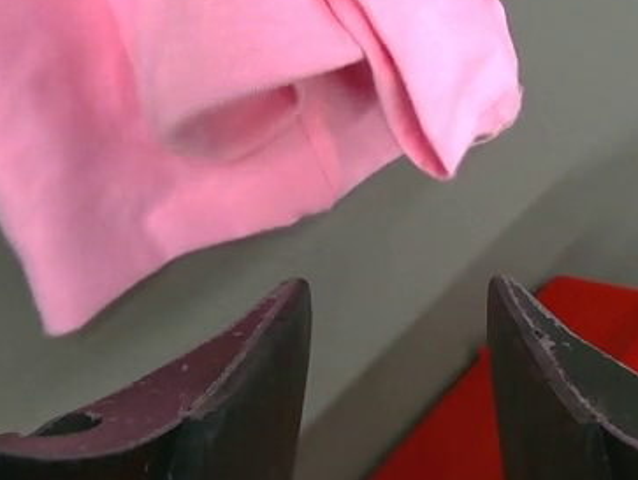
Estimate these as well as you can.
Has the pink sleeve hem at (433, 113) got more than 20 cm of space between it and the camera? No.
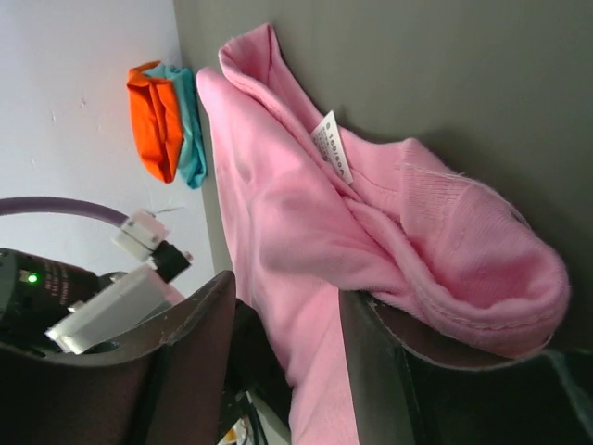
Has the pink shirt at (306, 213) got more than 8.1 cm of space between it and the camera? Yes.
